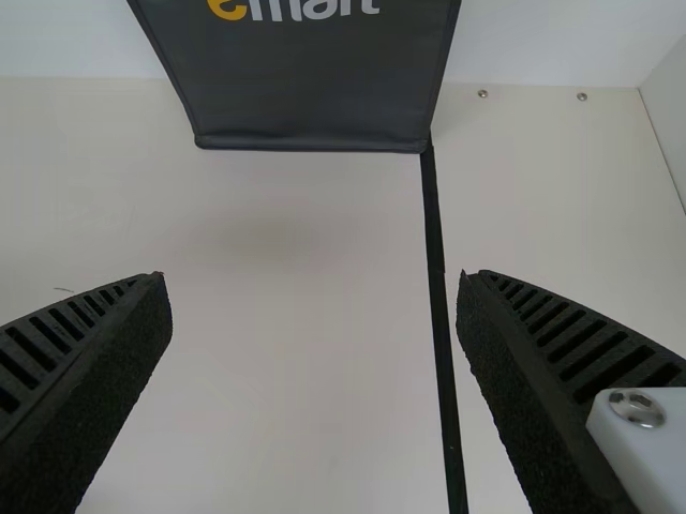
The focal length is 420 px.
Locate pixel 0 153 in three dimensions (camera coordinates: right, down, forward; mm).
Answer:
(-438, -131, 531)

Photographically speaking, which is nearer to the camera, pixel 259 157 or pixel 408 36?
pixel 408 36

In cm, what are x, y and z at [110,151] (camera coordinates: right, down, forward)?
(-29.8, -13.4, 53.4)

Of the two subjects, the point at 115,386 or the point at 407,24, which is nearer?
the point at 115,386

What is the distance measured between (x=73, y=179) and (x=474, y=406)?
0.532 meters

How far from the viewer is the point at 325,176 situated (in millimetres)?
522

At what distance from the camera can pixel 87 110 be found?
0.562 m

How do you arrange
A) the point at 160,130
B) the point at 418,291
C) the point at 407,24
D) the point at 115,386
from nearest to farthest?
the point at 115,386 < the point at 407,24 < the point at 418,291 < the point at 160,130

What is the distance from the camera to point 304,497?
0.375 metres

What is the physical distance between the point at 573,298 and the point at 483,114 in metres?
0.271

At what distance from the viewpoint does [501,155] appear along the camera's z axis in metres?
0.540

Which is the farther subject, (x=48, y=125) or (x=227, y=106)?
(x=48, y=125)

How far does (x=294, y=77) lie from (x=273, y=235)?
172mm

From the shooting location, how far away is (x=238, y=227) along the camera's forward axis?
49.0cm

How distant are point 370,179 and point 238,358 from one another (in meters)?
0.261

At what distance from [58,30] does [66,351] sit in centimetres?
61.7

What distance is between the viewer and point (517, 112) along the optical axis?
571mm

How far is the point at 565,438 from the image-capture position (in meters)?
0.063

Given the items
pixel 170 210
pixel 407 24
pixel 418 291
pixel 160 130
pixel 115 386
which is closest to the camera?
pixel 115 386

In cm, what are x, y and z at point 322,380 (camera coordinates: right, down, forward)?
(-2.2, 12.4, 41.8)

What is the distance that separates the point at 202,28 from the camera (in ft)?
1.249

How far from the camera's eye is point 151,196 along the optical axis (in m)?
0.506

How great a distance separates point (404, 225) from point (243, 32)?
0.260 metres
